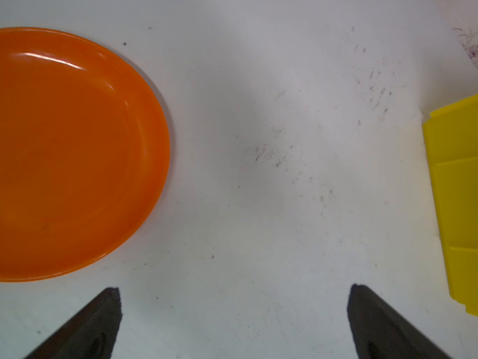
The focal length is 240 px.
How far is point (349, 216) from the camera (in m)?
0.25
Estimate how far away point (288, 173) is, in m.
0.23
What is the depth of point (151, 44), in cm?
20.4
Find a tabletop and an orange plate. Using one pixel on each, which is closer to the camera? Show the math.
Tabletop: at (268, 220), depth ≈ 21.4 cm
Orange plate: at (32, 155), depth ≈ 15.0 cm
Compare the depths: 15.0 < 21.4
Closer to the camera: orange plate
